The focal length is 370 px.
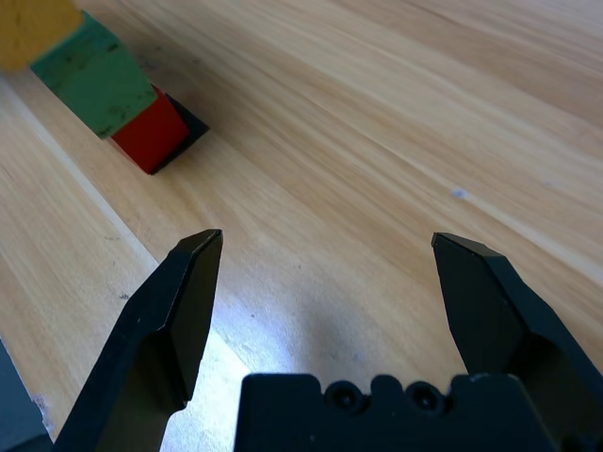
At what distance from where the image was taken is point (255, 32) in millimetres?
289

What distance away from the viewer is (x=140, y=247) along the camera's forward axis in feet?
0.725

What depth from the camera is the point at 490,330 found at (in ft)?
0.304

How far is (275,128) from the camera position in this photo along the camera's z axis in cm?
24.3

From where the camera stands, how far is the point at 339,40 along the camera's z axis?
0.269 m

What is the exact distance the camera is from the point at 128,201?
0.779ft

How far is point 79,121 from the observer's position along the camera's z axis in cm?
27.9

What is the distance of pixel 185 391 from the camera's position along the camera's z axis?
0.091 metres

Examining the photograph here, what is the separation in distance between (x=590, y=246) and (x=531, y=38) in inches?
5.67

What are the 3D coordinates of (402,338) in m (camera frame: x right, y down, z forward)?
(0.049, 0.054, 0.173)

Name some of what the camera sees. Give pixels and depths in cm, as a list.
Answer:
- red block (152, 135): 22.9 cm
- green block (92, 76): 18.0 cm

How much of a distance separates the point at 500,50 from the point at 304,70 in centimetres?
12.8

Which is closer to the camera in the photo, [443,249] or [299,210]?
[443,249]

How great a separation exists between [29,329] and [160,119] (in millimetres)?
143

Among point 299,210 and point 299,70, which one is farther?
point 299,70

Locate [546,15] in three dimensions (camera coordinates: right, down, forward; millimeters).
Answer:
(164, -136, 243)

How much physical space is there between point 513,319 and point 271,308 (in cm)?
12.6

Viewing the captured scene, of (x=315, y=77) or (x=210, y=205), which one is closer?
(x=210, y=205)
